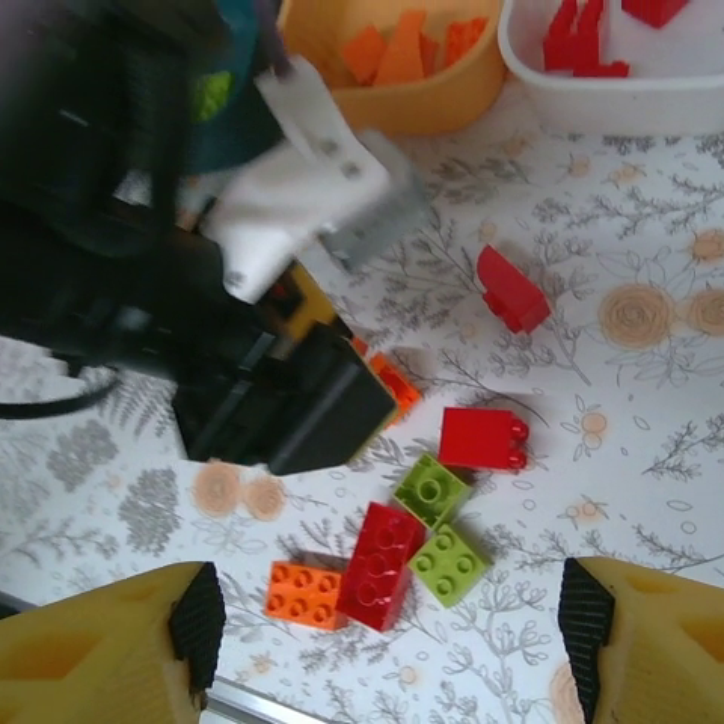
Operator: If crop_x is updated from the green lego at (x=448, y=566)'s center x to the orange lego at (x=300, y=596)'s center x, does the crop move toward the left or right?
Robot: left
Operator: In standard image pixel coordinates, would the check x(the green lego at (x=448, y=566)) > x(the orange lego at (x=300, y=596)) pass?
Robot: yes
